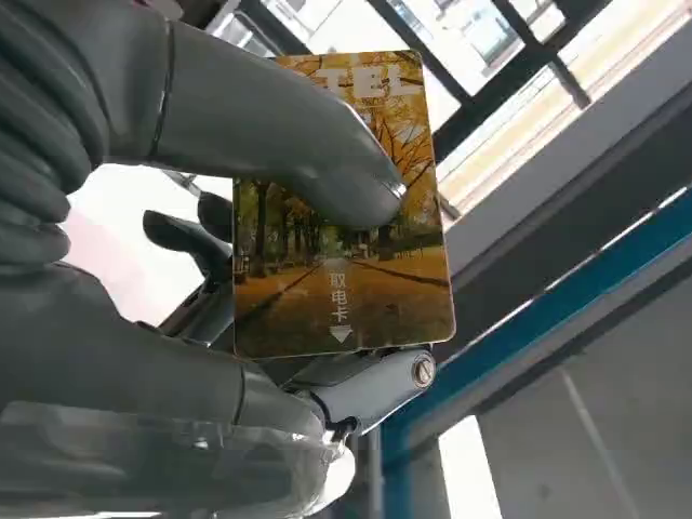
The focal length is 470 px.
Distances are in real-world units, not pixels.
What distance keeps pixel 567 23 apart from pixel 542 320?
7.324 ft

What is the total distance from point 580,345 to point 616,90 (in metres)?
1.857

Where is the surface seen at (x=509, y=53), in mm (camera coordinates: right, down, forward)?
(1163, -1461, 3215)

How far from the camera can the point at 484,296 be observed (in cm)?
362.0

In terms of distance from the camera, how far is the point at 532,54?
315.0 cm

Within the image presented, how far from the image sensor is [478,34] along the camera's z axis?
3199 mm

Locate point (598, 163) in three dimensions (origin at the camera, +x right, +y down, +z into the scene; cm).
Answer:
(181.8, -69.1, 320.5)

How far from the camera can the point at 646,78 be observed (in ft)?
9.737

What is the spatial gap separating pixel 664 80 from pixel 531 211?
1.223 meters

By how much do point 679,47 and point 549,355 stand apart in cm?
225.0

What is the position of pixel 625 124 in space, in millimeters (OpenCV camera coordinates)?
(1963, -948, 3104)

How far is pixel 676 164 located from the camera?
2970 millimetres

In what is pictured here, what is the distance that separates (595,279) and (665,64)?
2.063 meters

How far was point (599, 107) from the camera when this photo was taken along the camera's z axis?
10.141 feet

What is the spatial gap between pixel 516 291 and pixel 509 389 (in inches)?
45.76

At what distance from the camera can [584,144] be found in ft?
10.501

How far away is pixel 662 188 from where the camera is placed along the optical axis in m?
3.023

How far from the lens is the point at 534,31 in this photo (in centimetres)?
309.2
